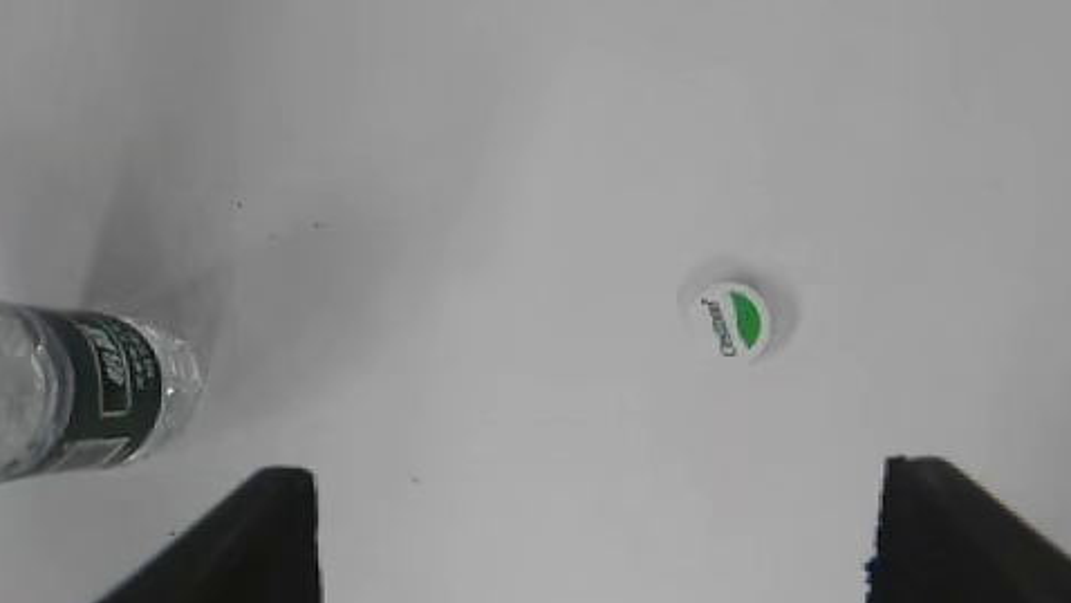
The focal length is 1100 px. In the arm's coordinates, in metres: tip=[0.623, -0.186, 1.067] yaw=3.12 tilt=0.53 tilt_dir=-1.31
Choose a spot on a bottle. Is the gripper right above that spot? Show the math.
Bottle: pixel (5, 391)
Going straight down, the gripper lands at: (710, 443)
Offset right in the picture ~ -0.208 m
Offset up in the picture ~ 0.021 m
Picture right, in the arm's axes = (cos(yaw), sin(yaw)) = (cos(3.12), sin(3.12)) = (-1.000, 0.022)
Picture up, in the arm's axes = (-sin(yaw), cos(yaw)) = (-0.022, -1.000)
Move = offset right * picture right + offset up * picture up = -0.208 * (-1.000, 0.022) + 0.021 * (-0.022, -1.000) = (0.208, -0.026) m
Target = tip + move = (0.623, -0.186) + (0.208, -0.026) = (0.831, -0.212) m
Distance to move = sqrt(0.208**2 + (-0.026)**2) = 0.210 m
Lined up (within 0.02 m)? 0.210 >= 0.02, so no
